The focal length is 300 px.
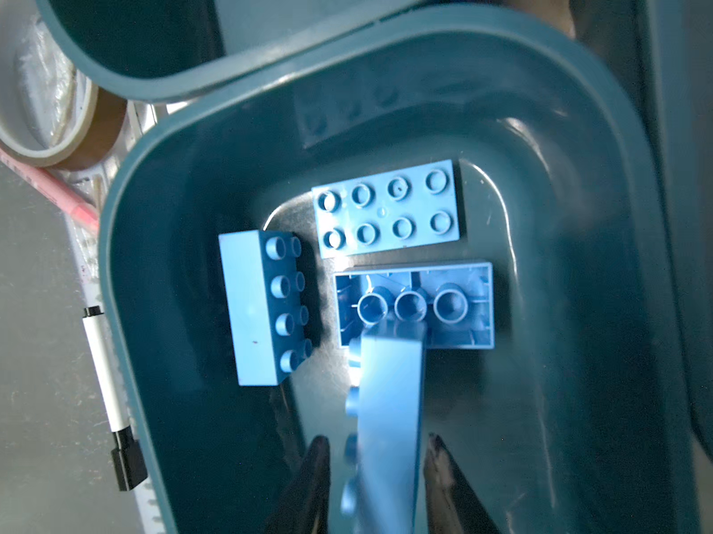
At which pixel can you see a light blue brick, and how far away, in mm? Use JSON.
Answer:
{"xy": [392, 397], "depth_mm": 87}

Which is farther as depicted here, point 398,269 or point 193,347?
point 193,347

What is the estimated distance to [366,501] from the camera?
0.088 meters

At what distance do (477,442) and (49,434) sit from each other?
28.7cm

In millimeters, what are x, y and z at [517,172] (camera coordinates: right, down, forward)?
(64, -35, 117)

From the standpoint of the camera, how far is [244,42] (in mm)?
154

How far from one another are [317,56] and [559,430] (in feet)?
0.514

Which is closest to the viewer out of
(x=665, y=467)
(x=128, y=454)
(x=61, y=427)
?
(x=665, y=467)

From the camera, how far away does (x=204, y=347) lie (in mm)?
140

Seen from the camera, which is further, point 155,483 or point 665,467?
point 155,483

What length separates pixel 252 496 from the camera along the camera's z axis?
0.142m

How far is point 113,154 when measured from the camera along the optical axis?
0.584 feet

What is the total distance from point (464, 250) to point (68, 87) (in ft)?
0.755

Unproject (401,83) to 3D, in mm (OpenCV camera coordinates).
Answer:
(14, -50, 90)

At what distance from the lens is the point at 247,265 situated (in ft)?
0.422

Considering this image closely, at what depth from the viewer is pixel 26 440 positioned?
22.6 cm

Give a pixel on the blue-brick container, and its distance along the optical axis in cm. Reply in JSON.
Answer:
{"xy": [114, 286], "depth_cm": 10.9}

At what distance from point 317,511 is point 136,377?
0.081 metres

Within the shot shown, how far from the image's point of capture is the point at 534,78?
0.244 ft
